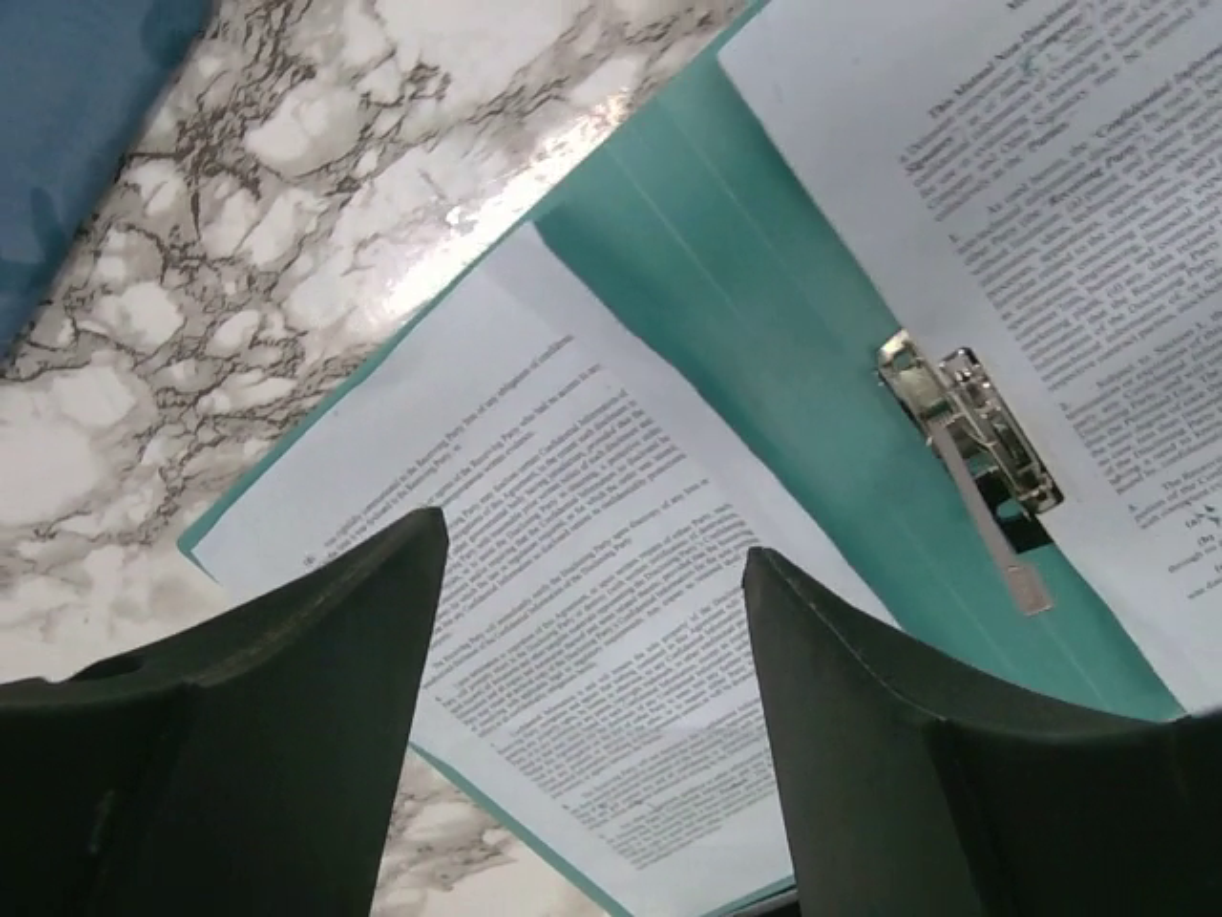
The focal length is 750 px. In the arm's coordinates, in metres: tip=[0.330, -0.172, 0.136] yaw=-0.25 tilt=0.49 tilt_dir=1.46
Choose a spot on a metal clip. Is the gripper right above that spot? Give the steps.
Metal clip: pixel (948, 396)
Spot straight below the gripper: (623, 391)
Gap right in the image ≈ 0.107 m
Gap up in the image ≈ 0.001 m
Image right, in the arm's axes = (cos(yaw), sin(yaw)) = (cos(-0.25), sin(-0.25)) = (0.969, -0.247)
Image up, in the arm's axes = (-sin(yaw), cos(yaw)) = (0.247, 0.969)
Move = gap right · image right + gap up · image up = 0.107 · (0.969, -0.247) + 0.001 · (0.247, 0.969) = (0.104, -0.025) m
New position = tip + move = (0.330, -0.172) + (0.104, -0.025) = (0.434, -0.197) m
Length of the move = √(0.104² + (-0.025)²) = 0.107 m
Lined up (within 0.02 m)? 0.107 ≥ 0.02, so no
